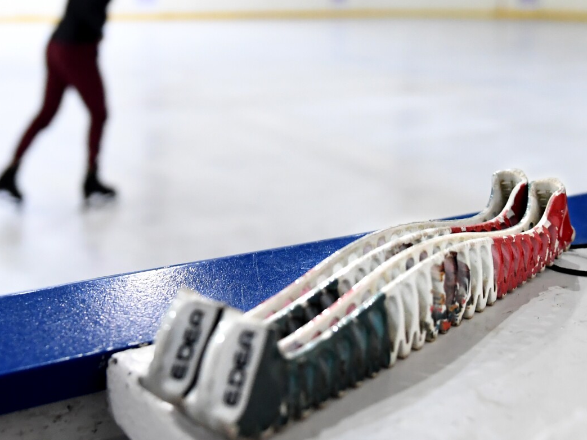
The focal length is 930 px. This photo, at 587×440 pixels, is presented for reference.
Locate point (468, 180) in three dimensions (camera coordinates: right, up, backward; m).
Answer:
(0.80, 0.18, -4.22)

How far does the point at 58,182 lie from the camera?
14.3 ft

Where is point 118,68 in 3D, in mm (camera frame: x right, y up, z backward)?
(-1585, 1376, -8426)

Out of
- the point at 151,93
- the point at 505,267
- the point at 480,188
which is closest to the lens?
the point at 505,267

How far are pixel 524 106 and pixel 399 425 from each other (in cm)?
572

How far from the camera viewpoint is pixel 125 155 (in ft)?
16.0

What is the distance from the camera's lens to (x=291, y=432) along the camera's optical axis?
0.96 meters

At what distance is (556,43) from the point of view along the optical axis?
11780mm

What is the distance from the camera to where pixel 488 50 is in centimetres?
1065

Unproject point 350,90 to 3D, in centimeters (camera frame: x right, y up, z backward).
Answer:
(44, 100, -715)

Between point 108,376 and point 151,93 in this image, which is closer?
point 108,376

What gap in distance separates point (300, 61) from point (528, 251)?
8142 millimetres

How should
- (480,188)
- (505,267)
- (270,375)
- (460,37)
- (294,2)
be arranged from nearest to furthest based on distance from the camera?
(270,375), (505,267), (480,188), (460,37), (294,2)

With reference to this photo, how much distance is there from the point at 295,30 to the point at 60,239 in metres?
10.5

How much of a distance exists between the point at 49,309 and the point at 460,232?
0.59 metres

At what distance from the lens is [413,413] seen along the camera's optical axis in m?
1.01

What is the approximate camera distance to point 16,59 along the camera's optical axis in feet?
30.3

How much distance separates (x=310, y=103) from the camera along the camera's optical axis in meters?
6.49

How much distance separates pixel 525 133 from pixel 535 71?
3404 millimetres

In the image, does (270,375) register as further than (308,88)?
No

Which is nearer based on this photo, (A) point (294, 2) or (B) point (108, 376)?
(B) point (108, 376)

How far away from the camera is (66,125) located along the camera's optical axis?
19.0ft

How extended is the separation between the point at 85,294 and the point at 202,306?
378 mm
